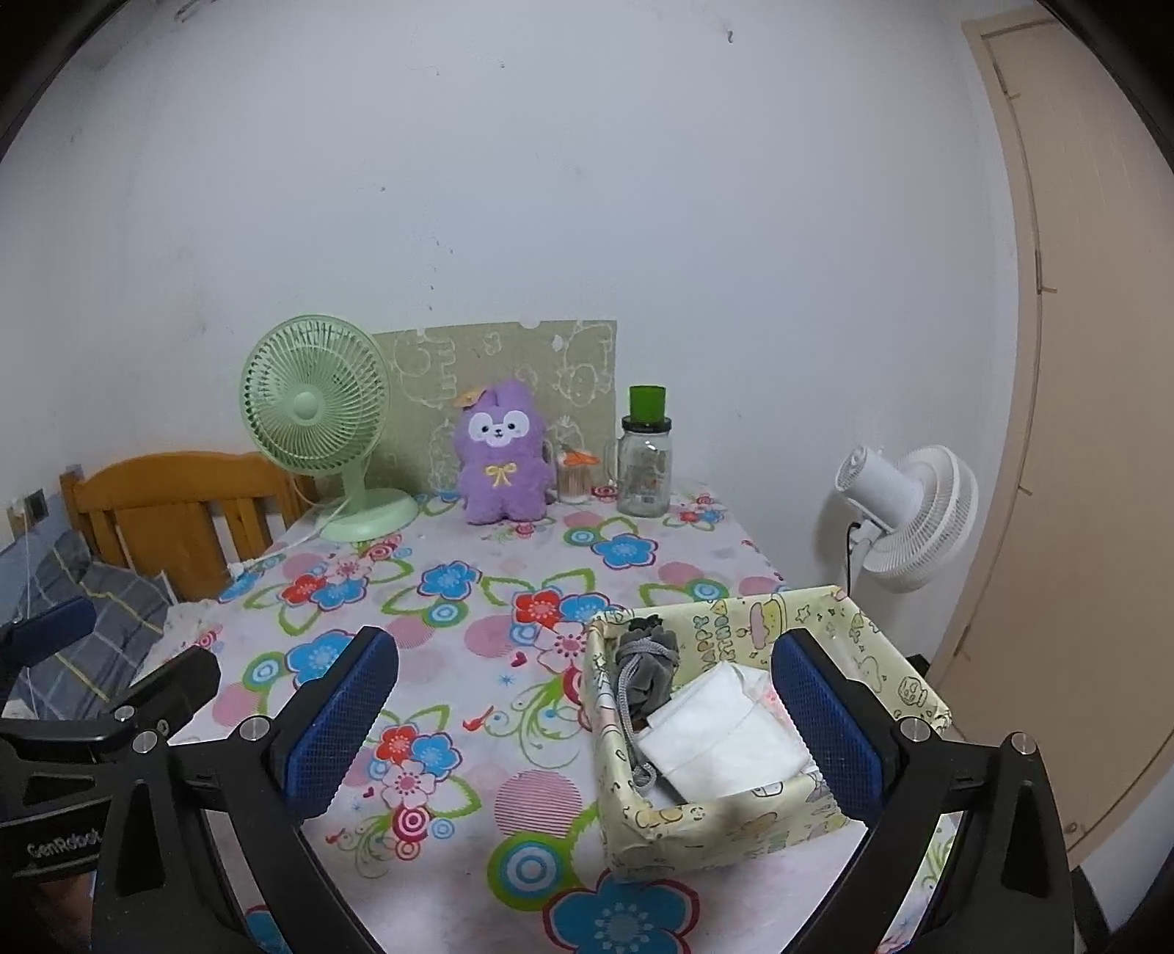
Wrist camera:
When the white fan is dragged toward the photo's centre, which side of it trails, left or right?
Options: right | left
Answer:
right
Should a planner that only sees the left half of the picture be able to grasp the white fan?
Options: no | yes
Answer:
no
